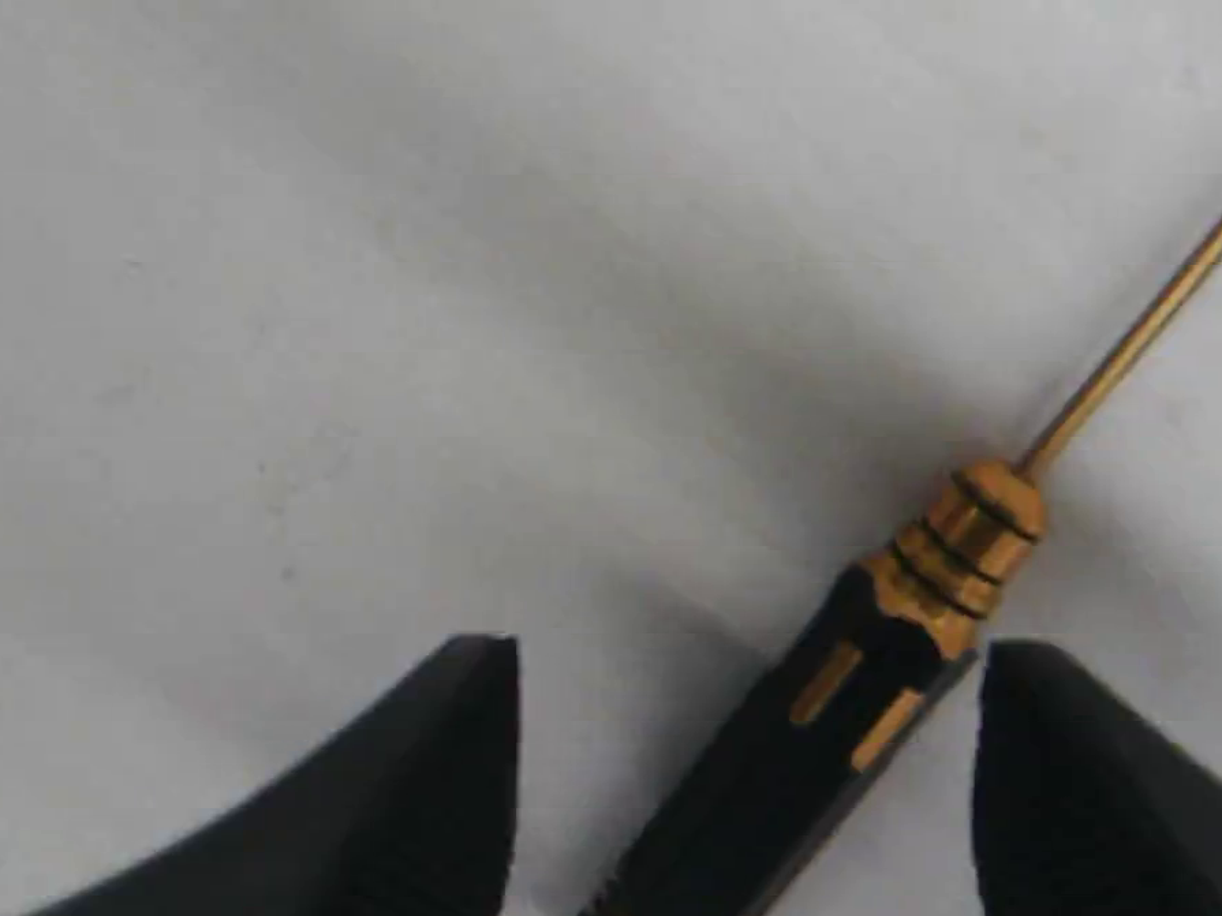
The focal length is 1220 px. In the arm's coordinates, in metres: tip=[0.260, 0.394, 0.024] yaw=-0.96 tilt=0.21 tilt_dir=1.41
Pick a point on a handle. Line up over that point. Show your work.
Handle: at (807, 756)
Going straight down, the gripper lands at: (785, 609)
Offset right in the picture ≈ 0.005 m
Offset up in the picture ≈ -0.012 m
Picture right, in the arm's axes = (cos(yaw), sin(yaw)) = (cos(-0.96), sin(-0.96)) = (0.574, -0.819)
Picture up, in the arm's axes = (-sin(yaw), cos(yaw)) = (0.819, 0.574)
Move = offset right × picture right + offset up × picture up = 0.005 × (0.574, -0.819) + (-0.012) × (0.819, 0.574) = (-0.007, -0.011) m
New position = tip + move = (0.260, 0.394) + (-0.007, -0.011) = (0.253, 0.383) m
Length of the move = √((-0.007)² + (-0.011)²) = 0.013 m
Lined up before the move (within 0.02 m)? 0.013 < 0.02, so yes
